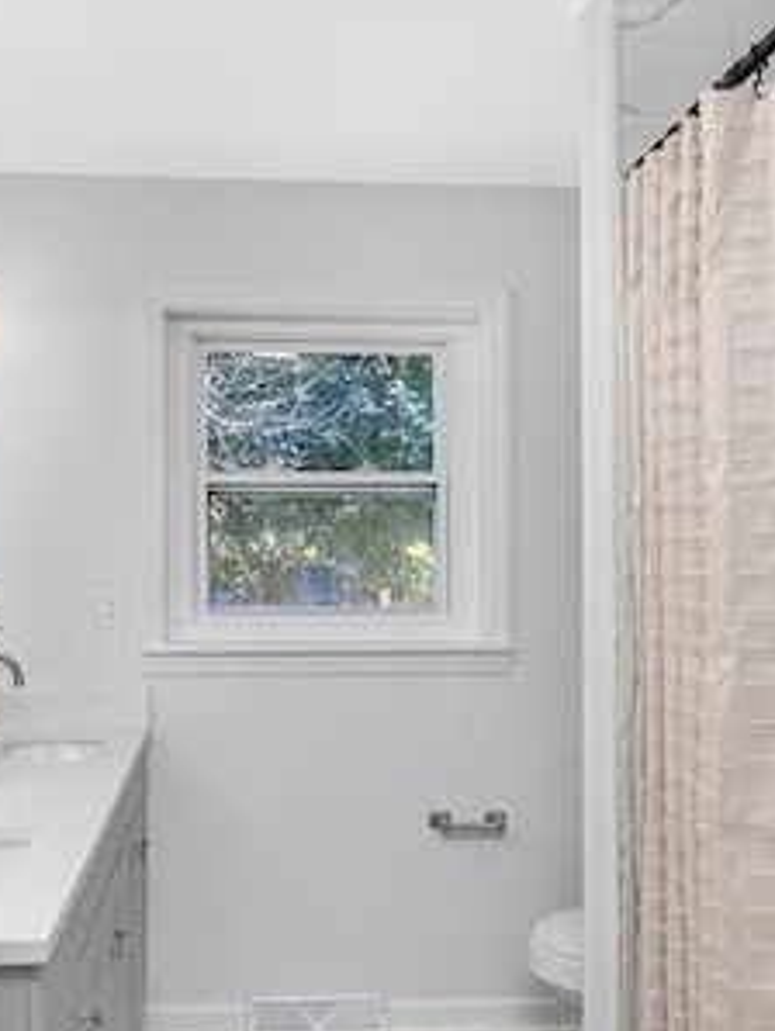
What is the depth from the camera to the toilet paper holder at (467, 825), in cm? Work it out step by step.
Edge pixels: (426, 822), (509, 822)
Physical span parallel to the image plane ~ 23.1 cm
Apparent span = 509 - 426 = 83 px
Focal length ~ 970 px
Depth = focal length * physical span / apparent span = 970 * 23.1 / 83 = 270.0 cm
